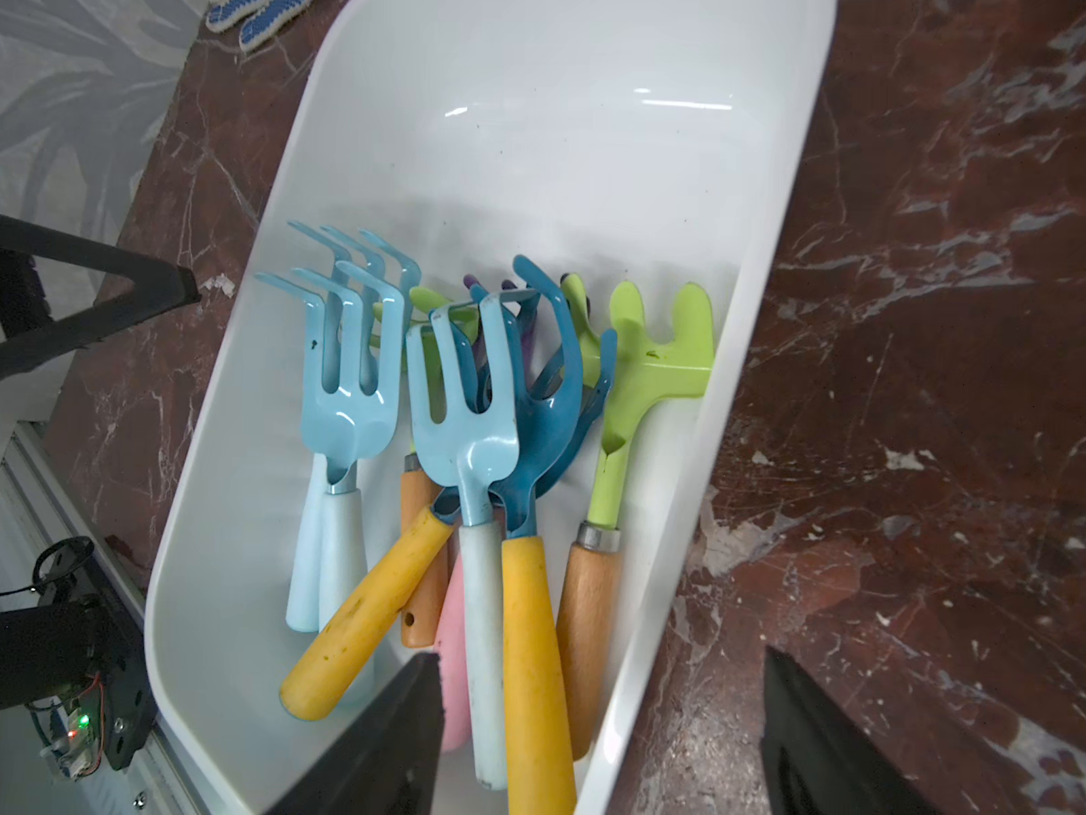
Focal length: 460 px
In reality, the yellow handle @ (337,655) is 2.2 centimeters wide.
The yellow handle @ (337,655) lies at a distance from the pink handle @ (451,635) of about 4.6 centimeters.
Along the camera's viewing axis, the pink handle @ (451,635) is 20.9 centimeters out.
